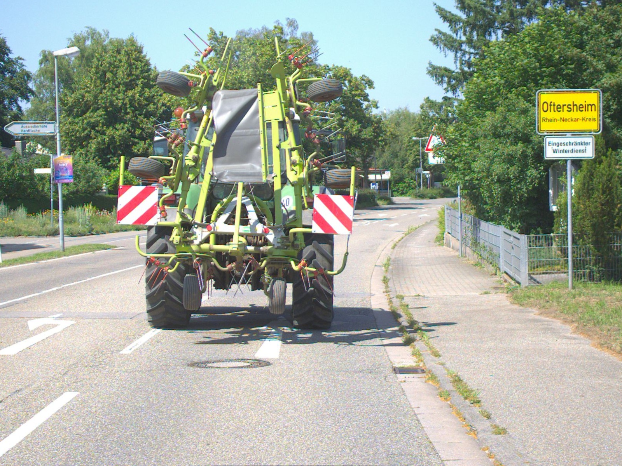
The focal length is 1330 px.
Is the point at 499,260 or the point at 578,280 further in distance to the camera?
the point at 499,260

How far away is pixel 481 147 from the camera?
2923cm

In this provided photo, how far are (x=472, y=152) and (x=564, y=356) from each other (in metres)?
16.2

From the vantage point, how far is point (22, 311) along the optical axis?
1884 cm

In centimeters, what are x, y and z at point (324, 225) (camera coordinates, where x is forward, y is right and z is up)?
(1324, 13, 7)

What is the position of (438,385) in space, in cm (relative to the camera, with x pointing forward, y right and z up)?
(1178, 113, -133)

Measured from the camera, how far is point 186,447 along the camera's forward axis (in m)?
8.54

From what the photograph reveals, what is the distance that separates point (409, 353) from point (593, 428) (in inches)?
213

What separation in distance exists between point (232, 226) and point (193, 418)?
482cm

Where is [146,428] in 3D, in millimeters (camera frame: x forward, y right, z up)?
(9315, -1152, -1363)

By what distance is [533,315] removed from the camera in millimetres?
17722

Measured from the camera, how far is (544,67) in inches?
1060

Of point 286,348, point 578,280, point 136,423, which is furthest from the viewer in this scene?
point 578,280

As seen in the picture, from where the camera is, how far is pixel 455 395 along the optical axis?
1083 cm

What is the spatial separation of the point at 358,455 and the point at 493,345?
245 inches

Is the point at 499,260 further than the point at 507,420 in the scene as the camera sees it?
Yes

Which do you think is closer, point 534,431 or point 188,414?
point 534,431

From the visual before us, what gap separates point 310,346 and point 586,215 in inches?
351

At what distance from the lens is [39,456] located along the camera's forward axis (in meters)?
8.27

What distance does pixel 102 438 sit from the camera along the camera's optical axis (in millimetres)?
8982

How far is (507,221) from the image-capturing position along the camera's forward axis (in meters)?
28.5

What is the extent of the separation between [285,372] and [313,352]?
1880 mm

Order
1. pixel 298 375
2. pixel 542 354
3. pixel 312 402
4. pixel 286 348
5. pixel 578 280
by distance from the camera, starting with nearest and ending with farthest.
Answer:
1. pixel 312 402
2. pixel 298 375
3. pixel 542 354
4. pixel 286 348
5. pixel 578 280
